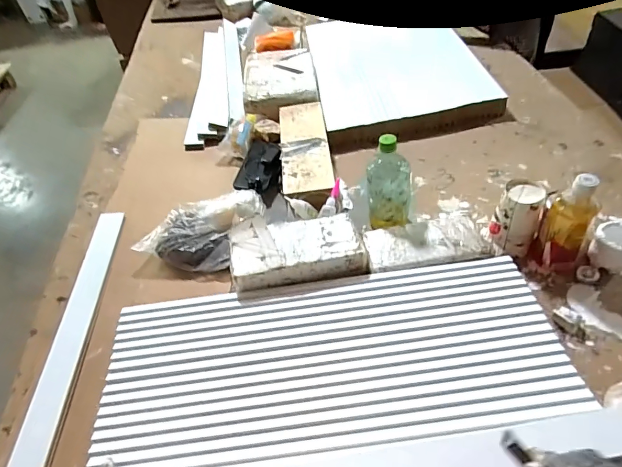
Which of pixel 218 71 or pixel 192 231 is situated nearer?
pixel 192 231

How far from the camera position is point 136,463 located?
526mm

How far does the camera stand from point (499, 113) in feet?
3.426

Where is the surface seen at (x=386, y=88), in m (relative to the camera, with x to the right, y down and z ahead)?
(0.209, -0.401, 1.129)

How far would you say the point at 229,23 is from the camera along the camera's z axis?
165.1 cm

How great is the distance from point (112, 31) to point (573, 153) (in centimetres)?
253.7

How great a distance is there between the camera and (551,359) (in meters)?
0.576

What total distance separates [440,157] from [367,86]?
31.4cm

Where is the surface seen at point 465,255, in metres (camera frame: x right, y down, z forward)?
(0.264, 0.037, 0.700)

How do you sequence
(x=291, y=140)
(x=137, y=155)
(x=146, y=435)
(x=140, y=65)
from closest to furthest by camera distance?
1. (x=146, y=435)
2. (x=291, y=140)
3. (x=137, y=155)
4. (x=140, y=65)

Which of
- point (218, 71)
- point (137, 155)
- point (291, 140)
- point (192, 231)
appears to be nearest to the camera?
point (192, 231)

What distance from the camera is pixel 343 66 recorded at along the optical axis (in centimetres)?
122.0

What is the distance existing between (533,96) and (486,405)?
0.890 m

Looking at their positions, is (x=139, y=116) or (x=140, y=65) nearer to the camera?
(x=139, y=116)

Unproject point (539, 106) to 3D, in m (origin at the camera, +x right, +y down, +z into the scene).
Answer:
(0.593, -0.332, 1.065)

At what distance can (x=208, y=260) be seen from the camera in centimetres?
79.4

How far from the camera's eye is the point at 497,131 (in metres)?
1.015

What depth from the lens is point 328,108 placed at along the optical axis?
3.544 feet

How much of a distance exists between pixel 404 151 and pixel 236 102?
1.709 ft

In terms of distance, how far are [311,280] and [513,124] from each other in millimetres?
706

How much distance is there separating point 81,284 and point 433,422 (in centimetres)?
66.5

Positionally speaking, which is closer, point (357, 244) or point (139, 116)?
point (357, 244)

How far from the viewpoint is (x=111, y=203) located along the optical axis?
3.142 feet
